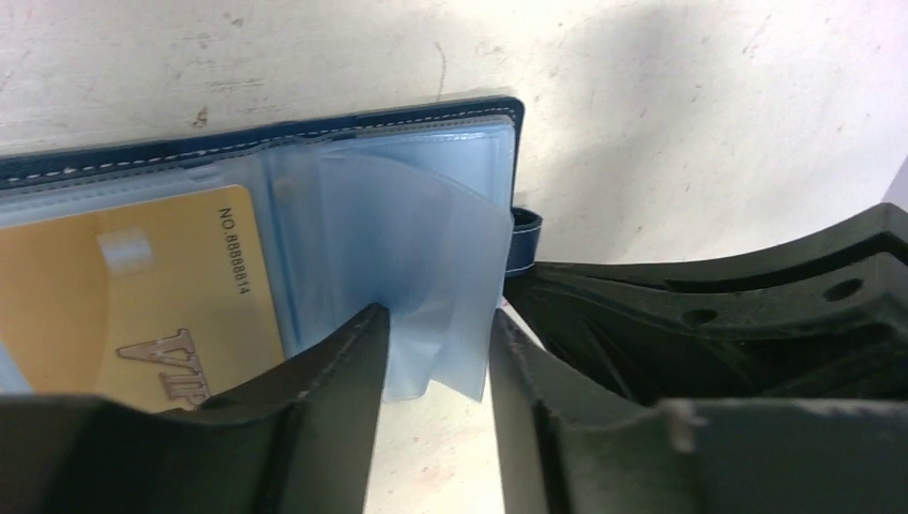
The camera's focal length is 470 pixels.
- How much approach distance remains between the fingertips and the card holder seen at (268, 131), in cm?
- 1.4 cm
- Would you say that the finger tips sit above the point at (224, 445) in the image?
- yes
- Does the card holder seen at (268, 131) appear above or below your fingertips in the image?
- above
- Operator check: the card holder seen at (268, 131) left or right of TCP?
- left
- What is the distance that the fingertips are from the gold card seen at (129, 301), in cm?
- 8.2 cm
